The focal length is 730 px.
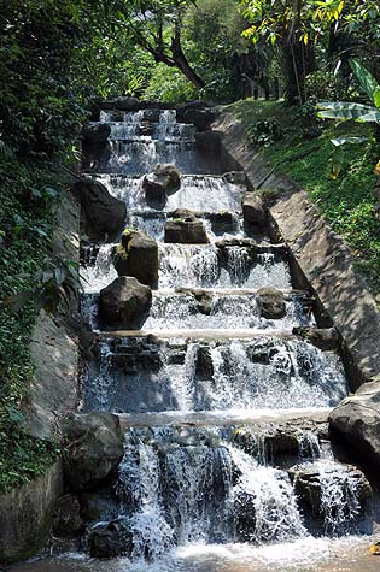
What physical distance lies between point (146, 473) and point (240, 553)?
59.0 inches

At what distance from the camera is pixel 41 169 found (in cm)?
1318

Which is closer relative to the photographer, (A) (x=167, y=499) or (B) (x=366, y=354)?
(A) (x=167, y=499)

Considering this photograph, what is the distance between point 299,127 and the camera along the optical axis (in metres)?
20.3

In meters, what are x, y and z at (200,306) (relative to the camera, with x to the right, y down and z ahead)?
(0.19, 0.36, 12.66)

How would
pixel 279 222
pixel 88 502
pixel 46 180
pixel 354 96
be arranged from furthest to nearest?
pixel 354 96 → pixel 279 222 → pixel 46 180 → pixel 88 502

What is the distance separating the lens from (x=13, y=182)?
37.2 feet

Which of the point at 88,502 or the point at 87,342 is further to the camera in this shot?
the point at 87,342

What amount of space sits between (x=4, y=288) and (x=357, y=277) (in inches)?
260

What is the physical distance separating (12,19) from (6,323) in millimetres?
4406

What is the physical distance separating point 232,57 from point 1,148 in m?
20.7

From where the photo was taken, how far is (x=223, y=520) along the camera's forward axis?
27.1 feet

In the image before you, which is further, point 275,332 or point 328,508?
point 275,332

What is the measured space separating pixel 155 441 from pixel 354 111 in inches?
223

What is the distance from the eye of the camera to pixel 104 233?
15.7m

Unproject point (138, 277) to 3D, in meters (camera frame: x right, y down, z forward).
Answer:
(-0.97, -0.16, 13.59)

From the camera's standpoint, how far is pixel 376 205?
14034 millimetres

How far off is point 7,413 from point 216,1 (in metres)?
21.6

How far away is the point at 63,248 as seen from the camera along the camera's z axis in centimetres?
1298

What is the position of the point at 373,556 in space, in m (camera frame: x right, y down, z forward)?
(1.88, 2.78, 7.41)

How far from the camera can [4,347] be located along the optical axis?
8335mm

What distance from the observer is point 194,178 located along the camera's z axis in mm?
19096

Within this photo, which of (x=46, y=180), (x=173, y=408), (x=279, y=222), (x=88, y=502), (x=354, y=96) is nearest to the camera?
(x=88, y=502)
